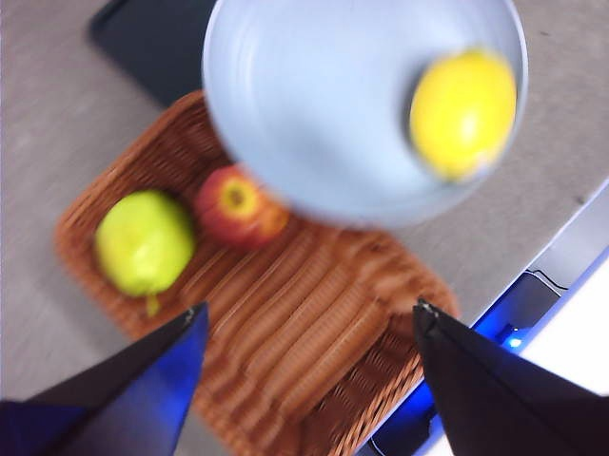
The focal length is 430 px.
how much farther is the brown wicker basket at (315,342) compared to the plate at (315,104)
No need to be exact. approx. 96 mm
Is the lemon at (463,111) nearer to the camera than the surface at (27,171), or the other way round? the lemon at (463,111)
What's the distance to the surface at (283,81) from the camera position? No need to be exact. approx. 278 mm
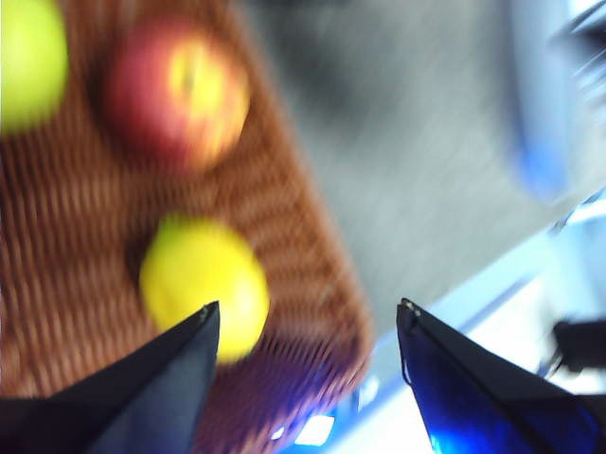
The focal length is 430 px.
how much farther is the surface at (294,78) compared to the lemon at (204,278)
No need to be exact. approx. 143 mm
Is the surface at (77,230) nearer to the camera than the surface at (365,233), or the other way round? the surface at (77,230)
What's the distance to the surface at (254,415) from the camera position? No need to be exact. approx. 220 mm
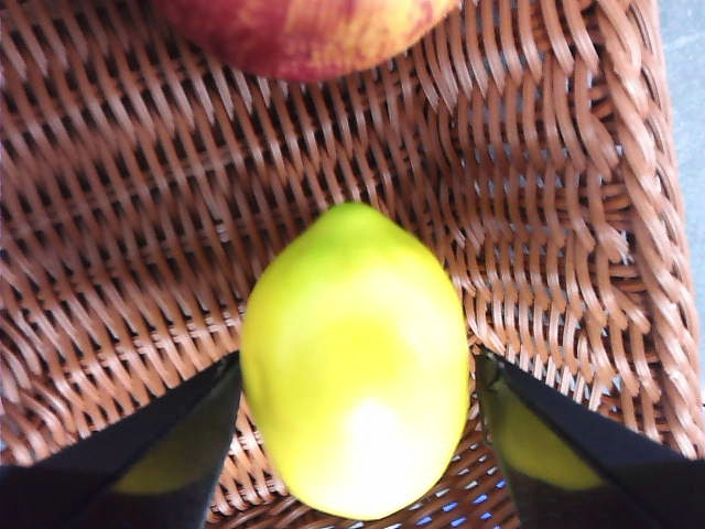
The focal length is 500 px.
Is the lemon at (355,365) nearer to the camera than the surface at (191,129), or the other way round? the lemon at (355,365)
What's the distance to the surface at (602,101) from the camera position? No need to be exact. approx. 114 mm
